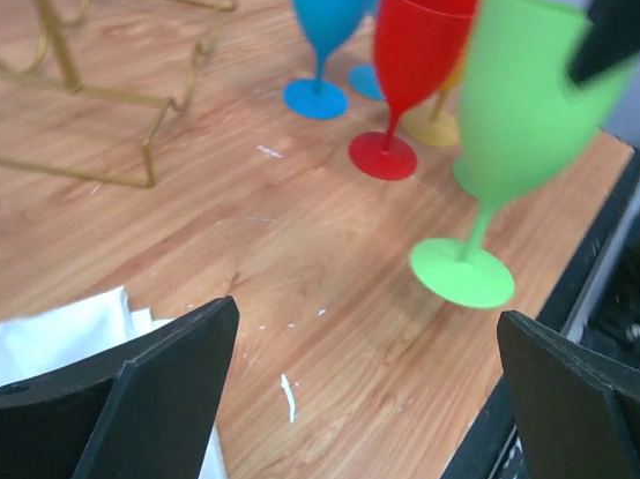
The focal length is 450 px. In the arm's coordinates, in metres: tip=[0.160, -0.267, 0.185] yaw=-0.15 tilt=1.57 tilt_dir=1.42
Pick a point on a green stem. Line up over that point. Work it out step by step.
Green stem: at (485, 215)
Going straight down, the gripper lands at: (317, 465)
Offset right in the image ≈ 0.082 m
Offset up in the image ≈ 0.122 m
Image right, in the arm's axes = (cos(yaw), sin(yaw)) = (cos(-0.15), sin(-0.15)) = (0.989, -0.149)
Image up, in the arm's axes = (-sin(yaw), cos(yaw)) = (0.149, 0.989)
Move = offset right · image right + offset up · image up = 0.082 · (0.989, -0.149) + 0.122 · (0.149, 0.989) = (0.099, 0.108) m
New position = tip + move = (0.160, -0.267) + (0.099, 0.108) = (0.259, -0.159) m
Length of the move = √(0.099² + 0.108²) = 0.147 m
Lined up before the move (within 0.02 m)? 0.147 ≥ 0.02, so no
